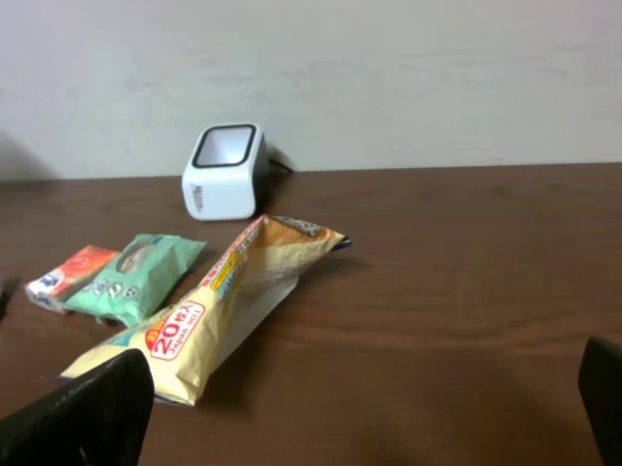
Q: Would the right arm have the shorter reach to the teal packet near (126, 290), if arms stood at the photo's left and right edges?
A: No
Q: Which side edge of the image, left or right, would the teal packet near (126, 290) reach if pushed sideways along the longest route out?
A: Right
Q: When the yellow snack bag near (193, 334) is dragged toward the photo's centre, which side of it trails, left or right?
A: Left
